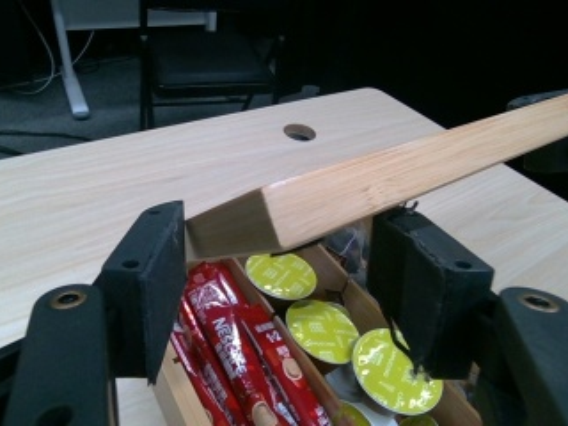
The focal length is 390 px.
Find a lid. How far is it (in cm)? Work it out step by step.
Location: (281, 274)
Edges: (249, 276), (315, 276)
Apparent size = 315 - 249 = 66 px
True size ~ 5.0 cm
Distance from the camera = focal length * true size / apparent size = 390 * 5.0 / 66 = 29.5 cm
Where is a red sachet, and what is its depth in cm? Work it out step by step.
Location: (284, 370)
Edges: (269, 375), (294, 361)
Apparent size = sqrt((294 - 269)**2 + (375 - 361)**2) = 29 px
True size ~ 1.8 cm
Distance from the camera = focal length * true size / apparent size = 390 * 1.8 / 29 = 24.2 cm
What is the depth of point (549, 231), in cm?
47.7
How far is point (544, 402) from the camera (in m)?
0.049
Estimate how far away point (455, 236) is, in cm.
44.6
